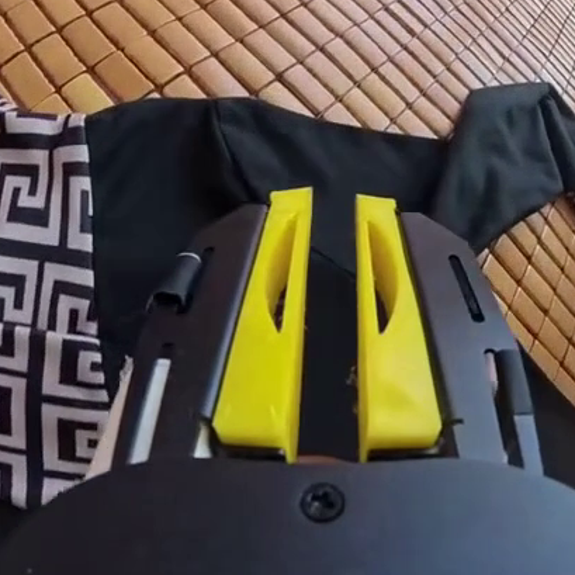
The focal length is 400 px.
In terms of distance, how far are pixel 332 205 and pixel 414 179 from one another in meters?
0.067

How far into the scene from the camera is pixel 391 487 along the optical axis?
5.4cm

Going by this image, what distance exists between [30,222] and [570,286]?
1.236 ft

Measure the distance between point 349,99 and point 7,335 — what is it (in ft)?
0.796

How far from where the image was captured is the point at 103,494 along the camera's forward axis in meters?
0.056

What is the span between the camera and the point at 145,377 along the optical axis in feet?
0.250

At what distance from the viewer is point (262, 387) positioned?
74mm

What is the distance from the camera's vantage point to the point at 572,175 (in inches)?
11.34

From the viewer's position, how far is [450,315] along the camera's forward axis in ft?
0.264

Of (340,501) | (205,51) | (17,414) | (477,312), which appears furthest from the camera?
(205,51)

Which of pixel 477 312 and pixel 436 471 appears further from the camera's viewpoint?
pixel 477 312

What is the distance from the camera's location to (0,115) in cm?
15.9

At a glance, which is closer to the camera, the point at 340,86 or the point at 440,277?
the point at 440,277

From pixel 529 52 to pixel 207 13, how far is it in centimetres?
34.1

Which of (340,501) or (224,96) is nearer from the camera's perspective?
(340,501)

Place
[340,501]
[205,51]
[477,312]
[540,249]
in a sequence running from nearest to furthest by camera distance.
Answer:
[340,501]
[477,312]
[205,51]
[540,249]

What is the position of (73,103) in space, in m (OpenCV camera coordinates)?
(-0.124, -0.095, 0.189)

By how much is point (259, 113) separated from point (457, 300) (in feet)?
0.543

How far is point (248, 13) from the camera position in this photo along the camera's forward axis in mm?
229

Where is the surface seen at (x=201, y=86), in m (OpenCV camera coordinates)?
(-0.055, -0.117, 0.214)

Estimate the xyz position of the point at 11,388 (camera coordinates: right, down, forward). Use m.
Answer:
(-0.127, 0.053, 0.161)

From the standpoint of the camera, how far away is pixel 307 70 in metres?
0.238

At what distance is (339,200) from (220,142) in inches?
2.94
